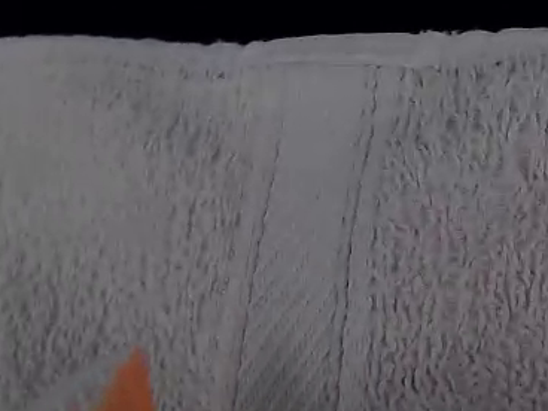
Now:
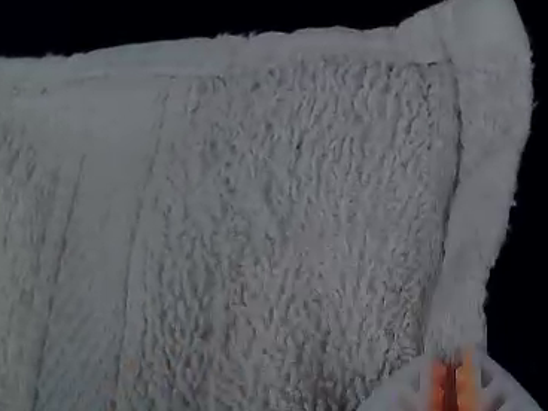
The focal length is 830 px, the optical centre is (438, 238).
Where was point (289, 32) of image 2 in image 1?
[494, 31]
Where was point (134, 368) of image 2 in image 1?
[358, 350]
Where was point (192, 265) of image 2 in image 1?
[417, 246]
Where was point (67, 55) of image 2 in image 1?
[243, 43]
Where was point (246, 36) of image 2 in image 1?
[450, 33]
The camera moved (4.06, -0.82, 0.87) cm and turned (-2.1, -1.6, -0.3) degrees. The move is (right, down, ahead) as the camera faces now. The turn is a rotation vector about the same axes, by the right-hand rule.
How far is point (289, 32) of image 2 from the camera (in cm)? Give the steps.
Match in image 1: (494, 31)
Lens distortion: too large to triangulate
Estimated depth ≈ 14.2 cm
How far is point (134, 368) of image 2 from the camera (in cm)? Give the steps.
Match in image 1: (358, 350)
Lens distortion: too large to triangulate
Estimated depth ≈ 12.7 cm
